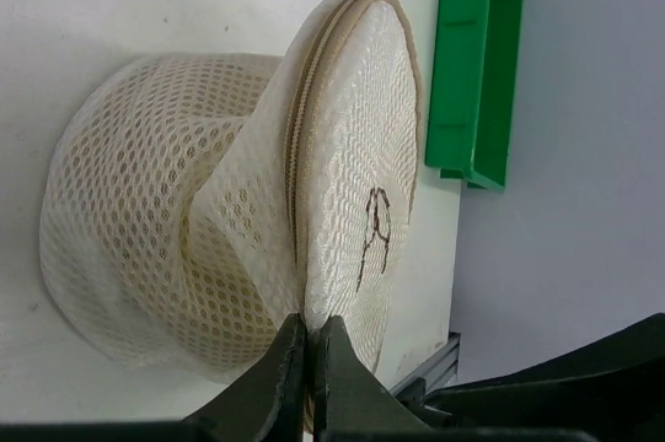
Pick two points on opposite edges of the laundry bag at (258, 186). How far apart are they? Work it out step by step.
True span ≈ 14.8 cm
Edges: (47, 186), (414, 186)
Span in pixels = 414 − 47 = 367 px
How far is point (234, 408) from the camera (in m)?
0.08
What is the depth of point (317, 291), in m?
0.13
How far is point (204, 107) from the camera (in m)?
0.18
